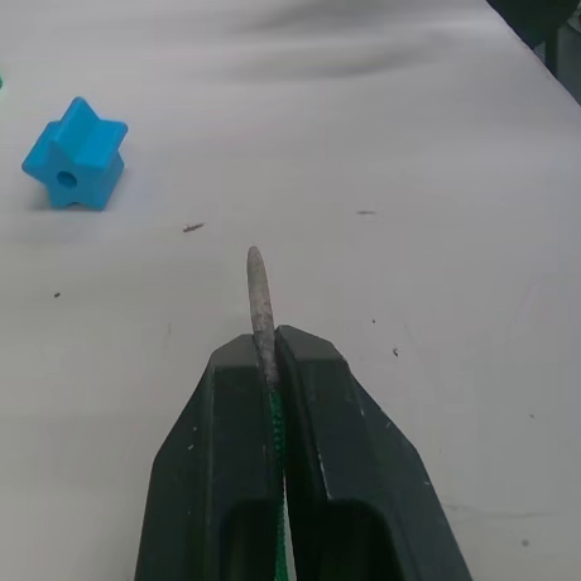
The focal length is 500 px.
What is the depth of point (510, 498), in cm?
10.7
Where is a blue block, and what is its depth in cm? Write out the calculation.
Position in the image: (75, 158)
Endpoints: (52, 205), (102, 120)
Apparent span = sqrt((102 - 52)^2 + (205 - 120)^2) = 99 px
Real span: about 3.7 cm
Depth = focal length * real span / apparent span = 500 * 3.7 / 99 = 18.7 cm
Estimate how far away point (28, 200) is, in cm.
19.4
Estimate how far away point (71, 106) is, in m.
0.177
